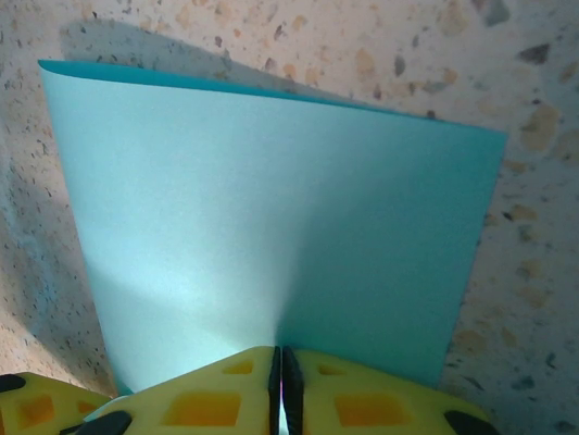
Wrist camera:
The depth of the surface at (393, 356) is 76 millimeters.
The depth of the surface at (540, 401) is 64 millimeters.
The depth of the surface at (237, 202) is 80 millimeters.
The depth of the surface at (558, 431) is 64 millimeters.
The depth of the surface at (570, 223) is 54 millimeters.
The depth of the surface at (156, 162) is 86 millimeters.
